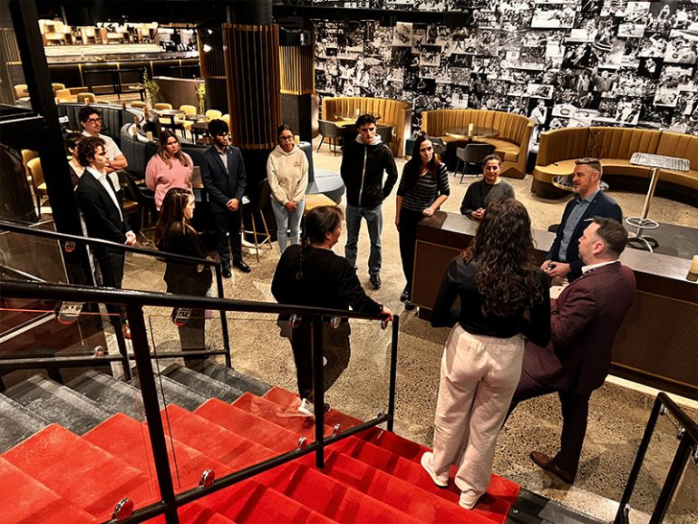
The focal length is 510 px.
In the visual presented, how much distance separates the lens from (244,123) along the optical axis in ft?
21.1

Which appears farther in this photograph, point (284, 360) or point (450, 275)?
point (284, 360)

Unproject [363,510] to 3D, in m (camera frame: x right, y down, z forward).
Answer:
(0.07, 1.19, 2.42)

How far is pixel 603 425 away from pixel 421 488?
5.96 ft

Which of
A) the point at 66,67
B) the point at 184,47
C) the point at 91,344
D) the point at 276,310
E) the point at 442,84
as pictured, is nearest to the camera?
the point at 276,310

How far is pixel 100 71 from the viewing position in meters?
17.7

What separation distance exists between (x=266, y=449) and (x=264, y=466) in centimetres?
17

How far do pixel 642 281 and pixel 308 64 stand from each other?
8.68m

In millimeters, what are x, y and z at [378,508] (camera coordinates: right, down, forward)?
(141, 1180, 2424)

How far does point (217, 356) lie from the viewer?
12.3 ft

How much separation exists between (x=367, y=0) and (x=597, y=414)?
35.3 feet

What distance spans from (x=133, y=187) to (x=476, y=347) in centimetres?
534

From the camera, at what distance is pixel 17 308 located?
2467mm

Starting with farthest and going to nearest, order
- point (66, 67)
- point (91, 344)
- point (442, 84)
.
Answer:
point (66, 67)
point (442, 84)
point (91, 344)

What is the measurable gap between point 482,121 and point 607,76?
2524mm

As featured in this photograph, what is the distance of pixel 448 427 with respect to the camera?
2738 millimetres

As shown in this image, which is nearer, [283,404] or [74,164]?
[283,404]

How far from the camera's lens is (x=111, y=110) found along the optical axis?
10211 mm

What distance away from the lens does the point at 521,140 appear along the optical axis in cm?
1049

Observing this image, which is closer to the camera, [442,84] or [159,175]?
[159,175]

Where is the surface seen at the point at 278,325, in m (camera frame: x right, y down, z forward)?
(-0.38, 0.34, 2.70)

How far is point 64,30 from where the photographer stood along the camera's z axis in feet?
61.1

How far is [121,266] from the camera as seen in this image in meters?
3.97
